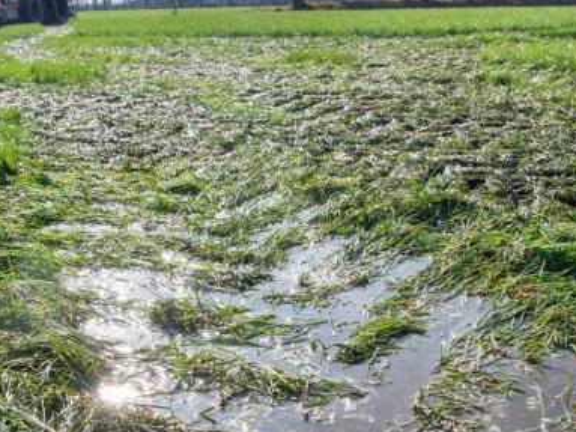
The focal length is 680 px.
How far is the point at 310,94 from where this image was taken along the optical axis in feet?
31.9

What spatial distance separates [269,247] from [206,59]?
38.8 feet

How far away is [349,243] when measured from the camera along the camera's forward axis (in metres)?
4.33

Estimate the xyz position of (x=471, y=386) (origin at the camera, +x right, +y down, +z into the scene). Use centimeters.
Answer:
(75, 69, 269)

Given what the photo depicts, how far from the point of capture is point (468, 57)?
13012 mm

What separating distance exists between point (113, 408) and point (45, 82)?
1064cm

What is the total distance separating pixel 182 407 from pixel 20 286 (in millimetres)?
1371

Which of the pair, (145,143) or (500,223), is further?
(145,143)

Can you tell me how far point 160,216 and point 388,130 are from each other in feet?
9.82

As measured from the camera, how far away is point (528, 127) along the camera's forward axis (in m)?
6.90

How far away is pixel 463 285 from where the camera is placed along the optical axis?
143 inches

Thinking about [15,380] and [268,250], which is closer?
[15,380]

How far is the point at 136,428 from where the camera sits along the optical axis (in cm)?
252

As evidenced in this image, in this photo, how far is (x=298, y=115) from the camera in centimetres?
823

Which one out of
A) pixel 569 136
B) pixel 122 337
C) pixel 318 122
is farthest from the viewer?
pixel 318 122

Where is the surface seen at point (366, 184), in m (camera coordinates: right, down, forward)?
(0.62, -0.24, 5.36)

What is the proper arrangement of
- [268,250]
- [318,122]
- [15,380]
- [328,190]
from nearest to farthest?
[15,380] → [268,250] → [328,190] → [318,122]

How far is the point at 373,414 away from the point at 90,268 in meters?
2.17

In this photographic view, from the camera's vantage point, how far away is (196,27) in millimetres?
24277

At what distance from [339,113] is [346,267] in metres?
4.46

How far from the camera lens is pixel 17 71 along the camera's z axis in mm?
12823

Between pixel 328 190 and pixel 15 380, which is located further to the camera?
pixel 328 190

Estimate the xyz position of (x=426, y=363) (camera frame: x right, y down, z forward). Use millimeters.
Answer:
(604, 643, 2891)
